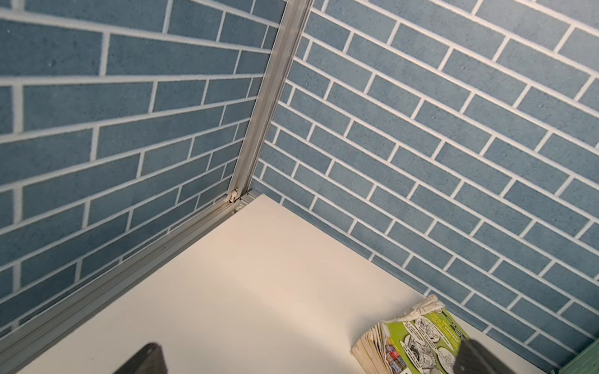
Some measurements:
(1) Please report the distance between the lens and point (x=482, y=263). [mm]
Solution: 546 mm
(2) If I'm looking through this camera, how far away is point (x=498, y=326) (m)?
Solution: 0.568 m
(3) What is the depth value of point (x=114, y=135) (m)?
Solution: 0.323 m
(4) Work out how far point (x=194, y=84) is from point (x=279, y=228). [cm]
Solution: 27.9 cm
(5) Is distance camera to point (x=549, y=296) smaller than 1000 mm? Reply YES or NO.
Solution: YES
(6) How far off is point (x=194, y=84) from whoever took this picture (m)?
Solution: 0.398 m
